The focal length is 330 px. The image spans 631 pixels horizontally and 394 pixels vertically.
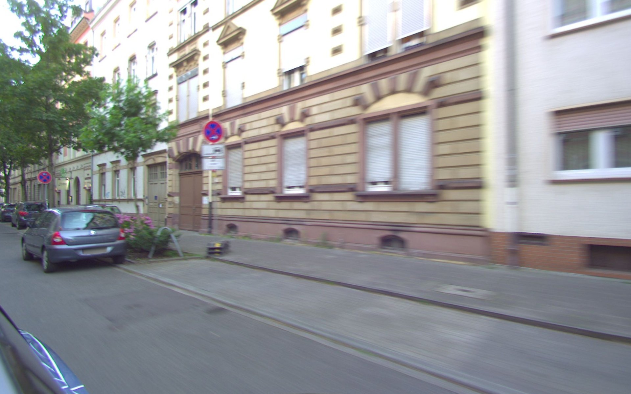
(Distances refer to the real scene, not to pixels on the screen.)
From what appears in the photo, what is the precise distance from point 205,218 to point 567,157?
12363 mm

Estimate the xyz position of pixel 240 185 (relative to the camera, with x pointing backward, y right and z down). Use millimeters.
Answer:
(-13072, -2796, -422)

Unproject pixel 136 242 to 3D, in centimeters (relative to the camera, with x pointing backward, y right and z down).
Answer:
(-862, -457, 120)

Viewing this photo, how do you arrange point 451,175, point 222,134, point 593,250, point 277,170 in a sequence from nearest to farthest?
point 593,250
point 451,175
point 222,134
point 277,170

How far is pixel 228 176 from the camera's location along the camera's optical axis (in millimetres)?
13752

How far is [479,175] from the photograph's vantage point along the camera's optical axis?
7.16 meters

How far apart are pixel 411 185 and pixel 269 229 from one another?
5301 mm

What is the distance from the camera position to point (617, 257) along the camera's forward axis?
5.83 meters

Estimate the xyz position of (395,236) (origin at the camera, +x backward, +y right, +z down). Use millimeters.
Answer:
(-8458, 2202, 1019)

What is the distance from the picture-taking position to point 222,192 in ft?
44.4

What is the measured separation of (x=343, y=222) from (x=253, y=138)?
16.4 ft

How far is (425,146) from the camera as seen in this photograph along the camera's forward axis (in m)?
8.14

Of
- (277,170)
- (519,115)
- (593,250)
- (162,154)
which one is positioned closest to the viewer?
(593,250)

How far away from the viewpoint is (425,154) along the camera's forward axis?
8.14m

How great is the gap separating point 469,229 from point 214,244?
25.8ft

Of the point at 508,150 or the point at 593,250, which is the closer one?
the point at 593,250

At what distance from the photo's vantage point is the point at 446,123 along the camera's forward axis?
7.61 metres

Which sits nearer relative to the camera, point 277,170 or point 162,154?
point 277,170

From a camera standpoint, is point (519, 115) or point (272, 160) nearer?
point (519, 115)

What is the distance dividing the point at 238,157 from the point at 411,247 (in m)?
7.81

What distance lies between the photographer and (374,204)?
8837 millimetres

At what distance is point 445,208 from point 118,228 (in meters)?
7.87

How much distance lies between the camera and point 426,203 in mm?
7911
